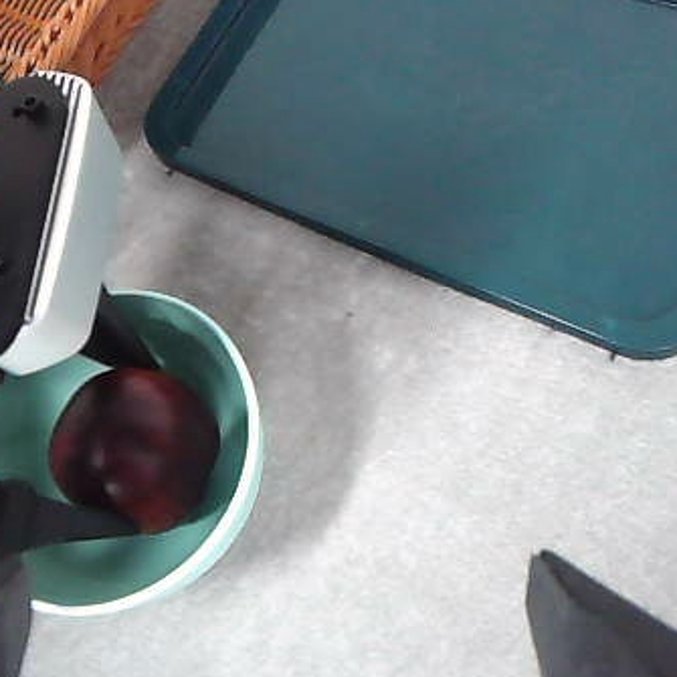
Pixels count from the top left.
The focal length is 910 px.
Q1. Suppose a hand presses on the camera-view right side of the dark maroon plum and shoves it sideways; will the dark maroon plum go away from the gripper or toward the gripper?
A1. away from the gripper

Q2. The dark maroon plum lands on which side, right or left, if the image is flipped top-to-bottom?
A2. left

